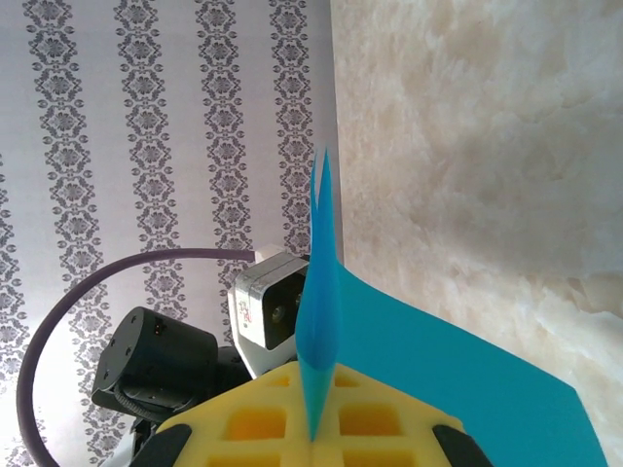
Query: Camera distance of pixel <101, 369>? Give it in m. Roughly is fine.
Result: 0.26 meters.
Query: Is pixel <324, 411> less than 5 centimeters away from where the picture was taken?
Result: no
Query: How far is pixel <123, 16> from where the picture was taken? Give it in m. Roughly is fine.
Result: It's about 0.65 meters away.
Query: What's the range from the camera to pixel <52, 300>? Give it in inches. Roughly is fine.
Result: Roughly 26 inches from the viewpoint.
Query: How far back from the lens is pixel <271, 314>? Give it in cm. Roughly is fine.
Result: Close to 21 centimeters.
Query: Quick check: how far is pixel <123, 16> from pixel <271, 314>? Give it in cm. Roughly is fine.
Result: The distance is about 68 centimeters.
